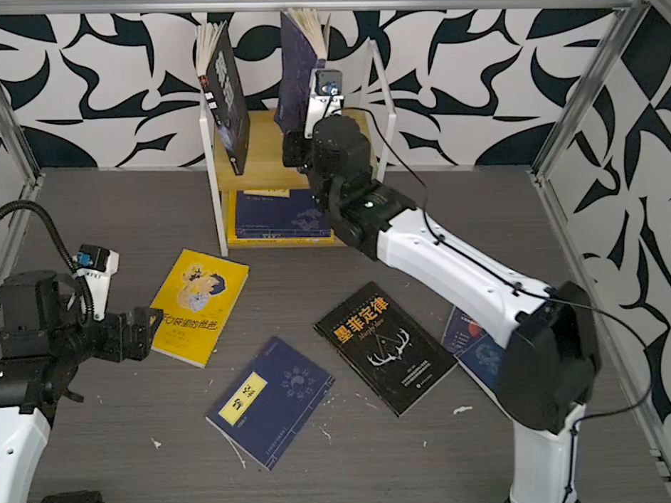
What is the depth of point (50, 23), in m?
1.013
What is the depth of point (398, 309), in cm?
98.7
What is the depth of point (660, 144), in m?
0.926
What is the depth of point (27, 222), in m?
1.190
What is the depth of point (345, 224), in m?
0.643
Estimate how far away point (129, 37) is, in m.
1.030
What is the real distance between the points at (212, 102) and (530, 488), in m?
0.658
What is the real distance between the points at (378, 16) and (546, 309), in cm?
68.3
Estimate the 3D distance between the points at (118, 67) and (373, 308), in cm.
68.9
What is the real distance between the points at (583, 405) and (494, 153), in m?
0.805
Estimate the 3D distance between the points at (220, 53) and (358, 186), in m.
0.354
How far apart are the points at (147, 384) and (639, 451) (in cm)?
80.1
